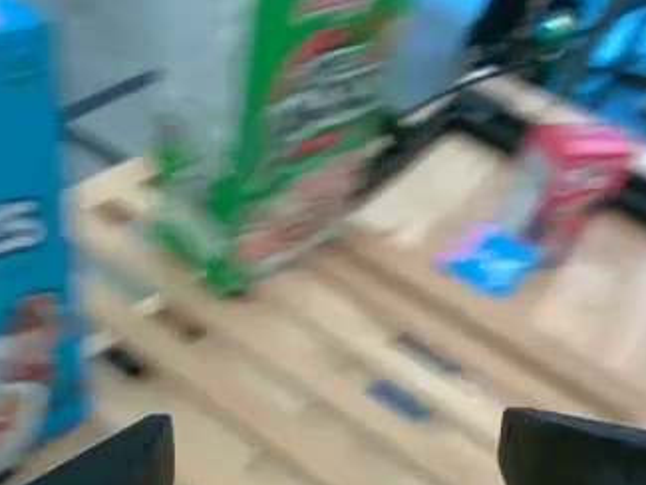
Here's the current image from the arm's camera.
The estimated depth of the green cereal box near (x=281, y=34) from the camera is 18.6 cm.
The TCP must translate sideways to align with the green cereal box, by 0.9 cm left.
In the gripper's frame, the green cereal box sits relative to its pointing line, up or down, at 7.3 cm up.
